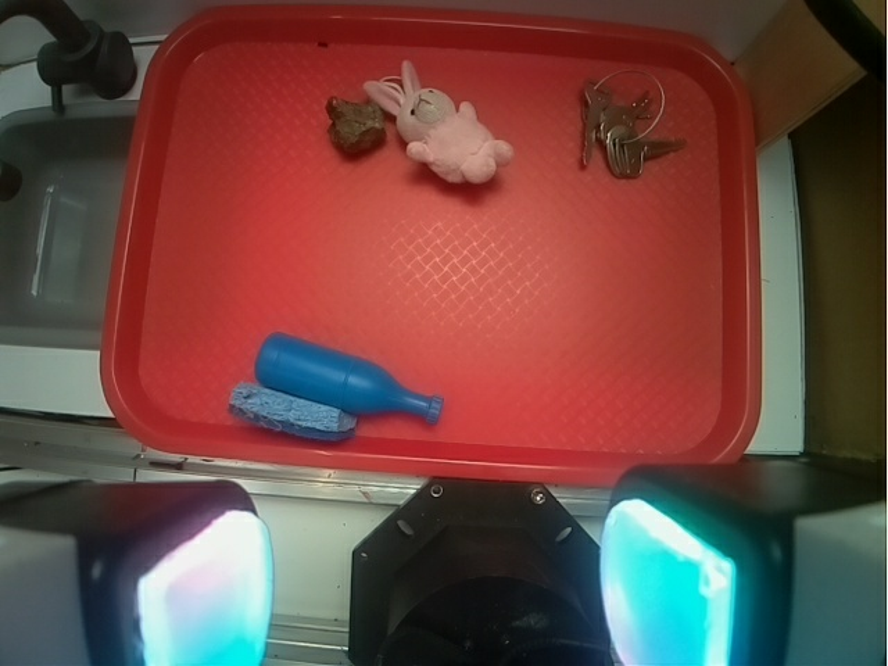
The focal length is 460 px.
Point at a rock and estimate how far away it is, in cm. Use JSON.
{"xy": [355, 124], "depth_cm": 27.9}
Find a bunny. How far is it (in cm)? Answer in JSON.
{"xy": [447, 132], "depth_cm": 27.1}
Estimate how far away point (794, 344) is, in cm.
29.5
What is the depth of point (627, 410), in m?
0.286
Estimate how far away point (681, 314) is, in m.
0.292
